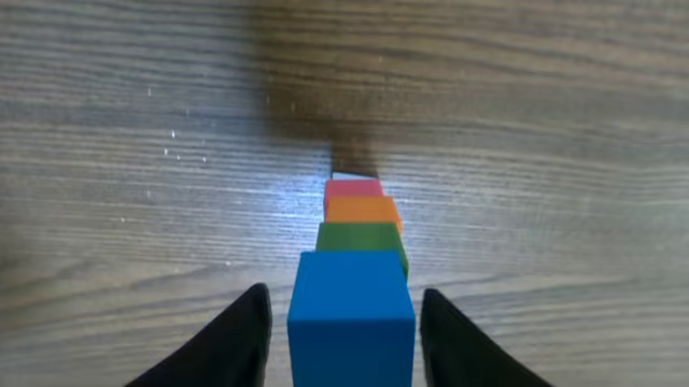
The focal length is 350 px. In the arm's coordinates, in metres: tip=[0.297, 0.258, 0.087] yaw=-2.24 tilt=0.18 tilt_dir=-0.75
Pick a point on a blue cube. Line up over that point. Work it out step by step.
Blue cube: pixel (352, 321)
Going straight down, the gripper lands at: (343, 192)
Offset right in the picture ~ 0.001 m
Offset up in the picture ~ 0.011 m, after correcting for the viewing angle (in raw pixels, the point is below the landing spot)
Picture right, in the arm's axes = (cos(yaw), sin(yaw)) = (cos(-2.24), sin(-2.24)) = (-0.620, -0.784)
Picture up, in the arm's axes = (-sin(yaw), cos(yaw)) = (0.784, -0.620)
Move = offset right * picture right + offset up * picture up = 0.001 * (-0.620, -0.784) + 0.011 * (0.784, -0.620) = (0.008, -0.008) m
New position = tip + move = (0.297, 0.258) + (0.008, -0.008) = (0.305, 0.250) m
Length of the move = sqrt(0.008**2 + (-0.008)**2) = 0.011 m
Lined up before the move (within 0.02 m)? 0.011 < 0.02, so yes
